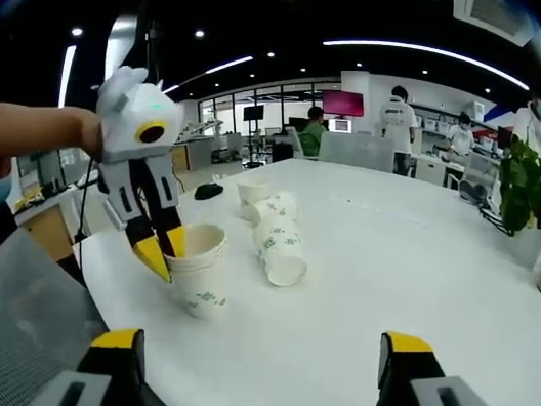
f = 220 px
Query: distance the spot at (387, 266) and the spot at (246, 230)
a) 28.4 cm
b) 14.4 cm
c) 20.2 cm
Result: a
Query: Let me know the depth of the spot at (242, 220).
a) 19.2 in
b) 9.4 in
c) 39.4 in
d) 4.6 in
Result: a
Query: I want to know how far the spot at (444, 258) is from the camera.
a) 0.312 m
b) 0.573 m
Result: a
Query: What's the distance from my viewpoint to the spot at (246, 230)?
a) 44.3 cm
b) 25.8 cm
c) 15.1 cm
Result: a
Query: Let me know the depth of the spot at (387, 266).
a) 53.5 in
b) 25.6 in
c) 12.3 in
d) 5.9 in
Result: c
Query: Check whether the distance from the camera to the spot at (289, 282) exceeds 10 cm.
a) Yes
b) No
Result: a
